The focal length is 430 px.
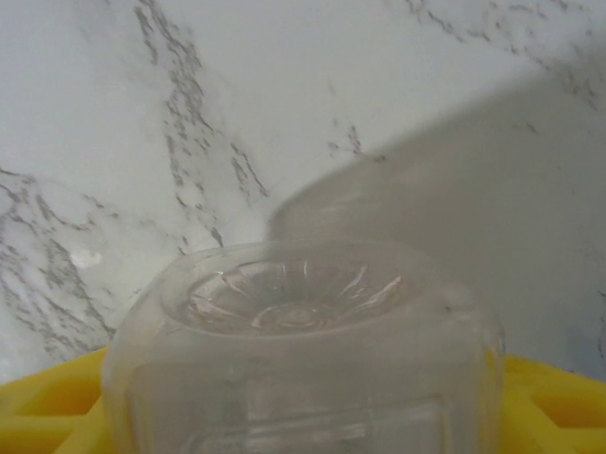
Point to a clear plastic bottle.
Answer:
(296, 307)

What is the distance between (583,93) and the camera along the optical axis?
0.353 ft

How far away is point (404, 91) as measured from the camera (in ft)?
0.346

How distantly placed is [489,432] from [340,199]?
6.3 cm

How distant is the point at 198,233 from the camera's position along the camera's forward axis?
10.9 centimetres

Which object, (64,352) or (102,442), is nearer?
(102,442)

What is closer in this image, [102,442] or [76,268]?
[102,442]

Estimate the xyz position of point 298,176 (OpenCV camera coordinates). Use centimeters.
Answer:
(-0.1, -1.3, 10.8)

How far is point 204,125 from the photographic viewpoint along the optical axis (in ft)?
0.342

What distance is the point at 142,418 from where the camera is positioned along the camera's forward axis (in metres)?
0.063

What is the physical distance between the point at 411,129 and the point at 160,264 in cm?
7.2

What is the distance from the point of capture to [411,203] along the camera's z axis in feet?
0.362

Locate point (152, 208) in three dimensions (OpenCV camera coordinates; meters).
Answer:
(-0.037, -0.004, 0.107)

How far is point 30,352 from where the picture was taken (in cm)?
11.2

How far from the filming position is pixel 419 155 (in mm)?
108

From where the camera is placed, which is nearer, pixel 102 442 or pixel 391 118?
pixel 102 442

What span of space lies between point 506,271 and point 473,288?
0.40 inches

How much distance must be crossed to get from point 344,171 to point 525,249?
0.054 meters
